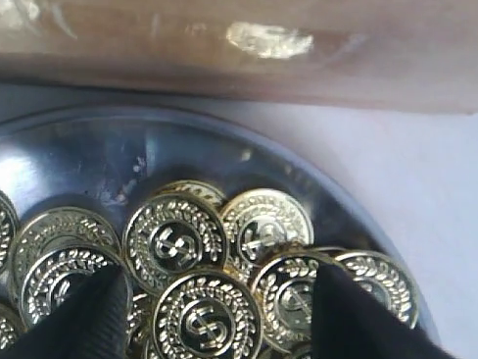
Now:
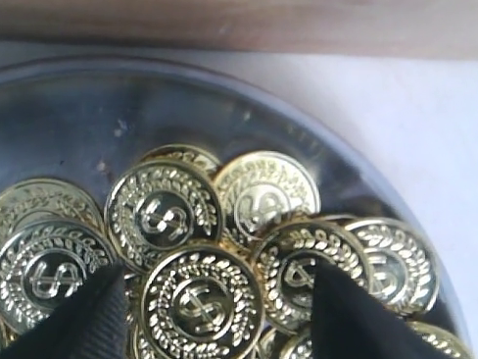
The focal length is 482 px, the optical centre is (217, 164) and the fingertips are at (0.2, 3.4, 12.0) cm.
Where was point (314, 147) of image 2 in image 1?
[308, 186]
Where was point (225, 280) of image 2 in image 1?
[227, 302]
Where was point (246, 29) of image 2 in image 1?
[251, 86]
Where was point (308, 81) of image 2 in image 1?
[305, 131]
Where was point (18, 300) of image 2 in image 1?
[43, 314]
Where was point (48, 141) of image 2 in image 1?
[75, 174]
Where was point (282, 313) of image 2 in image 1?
[278, 333]
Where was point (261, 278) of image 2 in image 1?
[260, 301]
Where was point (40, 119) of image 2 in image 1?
[70, 155]
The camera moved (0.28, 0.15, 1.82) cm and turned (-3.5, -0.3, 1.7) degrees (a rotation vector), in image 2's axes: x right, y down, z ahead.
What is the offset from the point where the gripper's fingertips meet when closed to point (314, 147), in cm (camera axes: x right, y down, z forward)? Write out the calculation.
In image 1: (308, 186)
Lens distortion: small
Corrected for the turn = (308, 186) rotated by (3.5, 0.3, -1.7) degrees = (311, 154)
Disparity in y = 154 - 147 = 7 px, too small to triangulate
Estimated depth: about 13.2 cm
Right of the camera = (x - centre x) * depth / focal length = (314 - 217) * 13.2 / 482 = 2.7 cm
Down from the camera = (y - centre y) * depth / focal length = (147 - 164) * 13.2 / 482 = -0.5 cm
Offset = (right, down, depth) - fingertips = (2.7, -0.5, 13.2) - (0.2, 3.4, 12.0) = (2.5, -3.9, 1.2) cm
Would the fingertips close on that exact spot? no
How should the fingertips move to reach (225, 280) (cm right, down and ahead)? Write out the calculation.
In image 1: (227, 302)
Lens distortion: small
Corrected for the turn = (227, 302) rotated by (3.5, 0.3, -1.7) degrees = (233, 270)
Disparity in y = 270 - 280 = -10 px
Pixels from centre = 270 - 164 = 106 px
Depth = (focal length * move down - pixels from centre * move ahead) / disparity = (482 * 0.15 - 106 * 1.82) / (-10) = (72.3 - 192.92) / (-10) = -120.62 / (-10) = 12.1 cm
Right of the camera = (x - centre x) * depth / focal length = (225 - 217) * 12.1 / 482 = 0.2 cm
Down from the camera = (y - centre y) * depth / focal length = (280 - 164) * 12.1 / 482 = 2.9 cm
Offset = (right, down, depth) - fingertips = (0.2, 2.9, 12.1) - (0.2, 3.4, 12.0) = (0.0, -0.5, 0.1) cm
Would the fingertips close on that exact spot? yes
